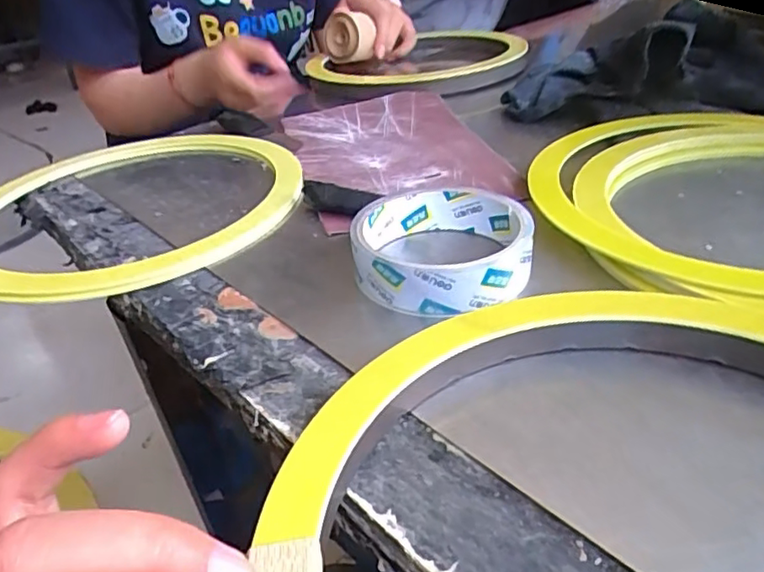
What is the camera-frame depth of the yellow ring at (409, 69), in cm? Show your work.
Edge pixels: (304, 75), (527, 44)
Physical span across the view ≈ 23.3 cm
Apparent span = √((527 − 304)² + (75 − 44)²) = 225 px
Focal length ≈ 610 px
Depth = focal length × physical span / apparent span = 610 × 23.3 / 225 = 63.2 cm
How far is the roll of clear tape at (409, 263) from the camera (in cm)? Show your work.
Edge pixels: (351, 252), (533, 252)
Physical span across the view ≈ 9.0 cm
Apparent span = 533 − 351 = 182 px
Depth = focal length × physical span / apparent span = 610 × 9.0 / 182 = 30.2 cm
